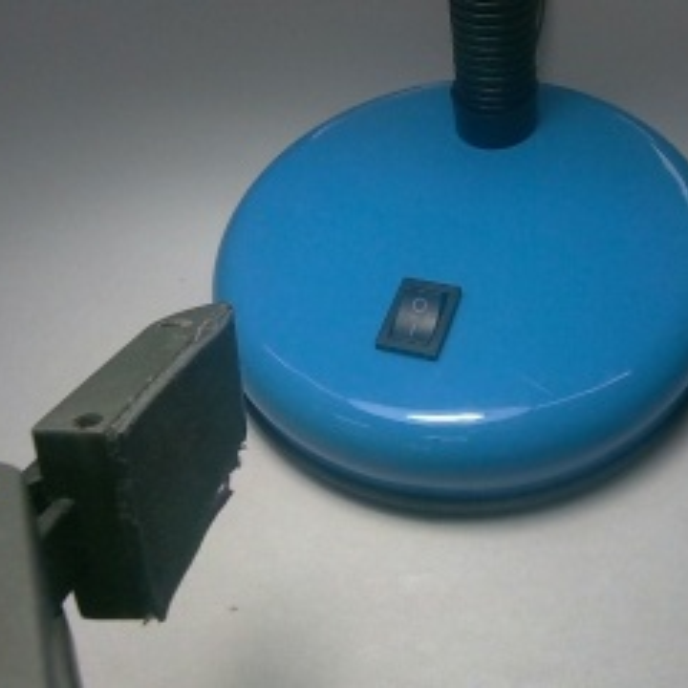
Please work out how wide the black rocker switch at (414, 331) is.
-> 1.5 centimeters
